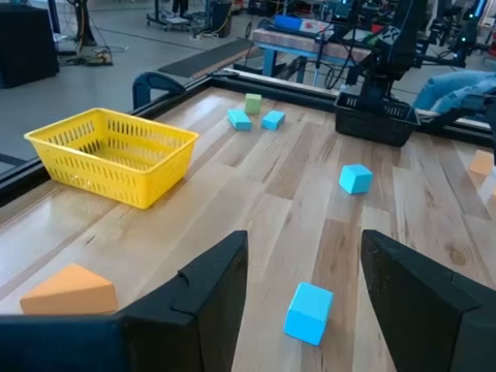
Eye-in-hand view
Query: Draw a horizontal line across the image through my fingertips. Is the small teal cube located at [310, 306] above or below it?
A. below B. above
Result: A
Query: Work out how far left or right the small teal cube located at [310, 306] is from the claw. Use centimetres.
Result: 1.3 cm to the right
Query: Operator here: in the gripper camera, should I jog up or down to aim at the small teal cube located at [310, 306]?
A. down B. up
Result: A
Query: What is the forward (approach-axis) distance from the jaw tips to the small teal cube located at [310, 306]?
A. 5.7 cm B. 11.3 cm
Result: B
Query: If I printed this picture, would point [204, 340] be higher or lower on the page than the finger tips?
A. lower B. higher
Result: A
